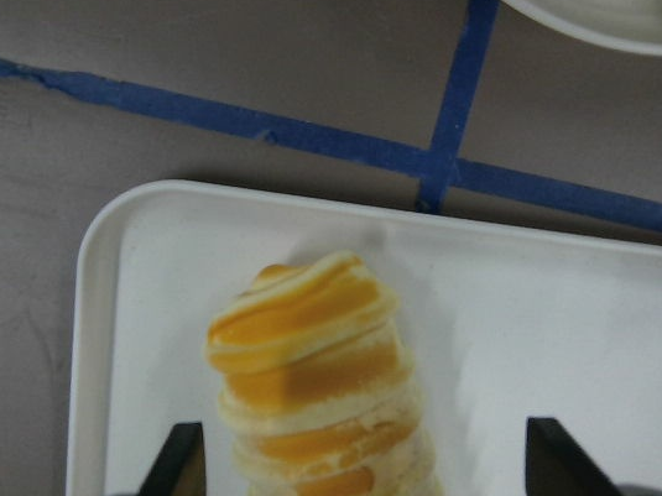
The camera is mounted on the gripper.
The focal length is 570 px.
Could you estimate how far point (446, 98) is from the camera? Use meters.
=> That's 0.192 m.
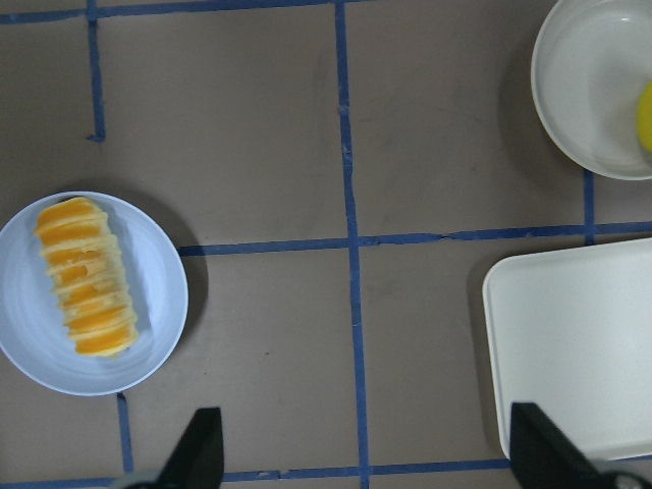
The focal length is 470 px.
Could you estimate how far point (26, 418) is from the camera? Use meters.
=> That's 0.489 m.
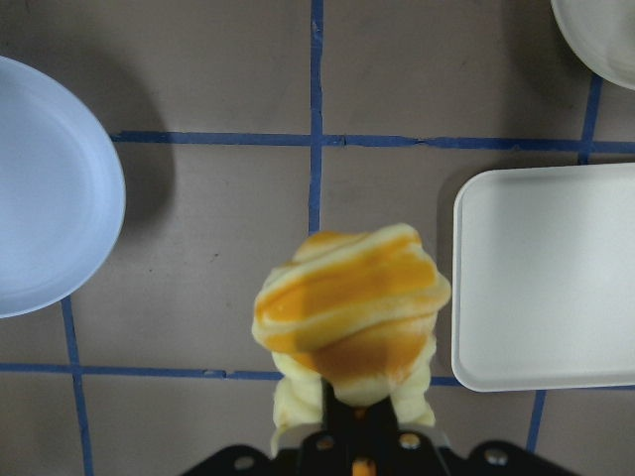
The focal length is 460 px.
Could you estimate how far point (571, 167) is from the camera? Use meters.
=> That's 0.405 m.
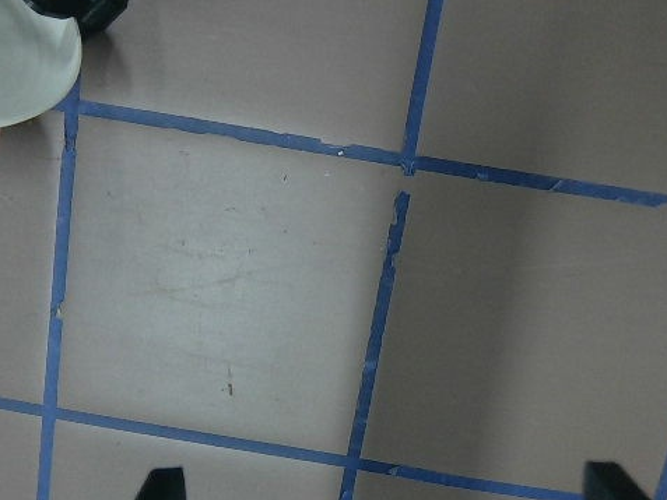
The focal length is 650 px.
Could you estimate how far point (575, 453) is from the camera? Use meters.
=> That's 0.499 m.
